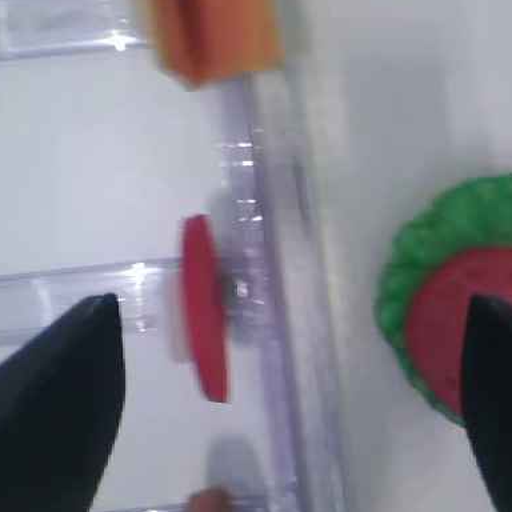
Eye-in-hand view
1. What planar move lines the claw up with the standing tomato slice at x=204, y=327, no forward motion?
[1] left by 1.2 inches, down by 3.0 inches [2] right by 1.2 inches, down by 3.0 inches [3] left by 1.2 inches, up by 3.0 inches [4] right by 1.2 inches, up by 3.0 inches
[1]
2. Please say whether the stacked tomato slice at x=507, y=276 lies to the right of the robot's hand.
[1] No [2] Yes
[2]
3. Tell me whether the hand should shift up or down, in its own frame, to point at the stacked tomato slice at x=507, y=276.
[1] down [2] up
[1]
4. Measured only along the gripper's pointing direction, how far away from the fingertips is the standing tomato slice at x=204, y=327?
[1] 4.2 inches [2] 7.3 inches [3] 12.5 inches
[1]
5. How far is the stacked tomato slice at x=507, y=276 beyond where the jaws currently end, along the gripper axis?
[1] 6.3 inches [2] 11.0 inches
[1]
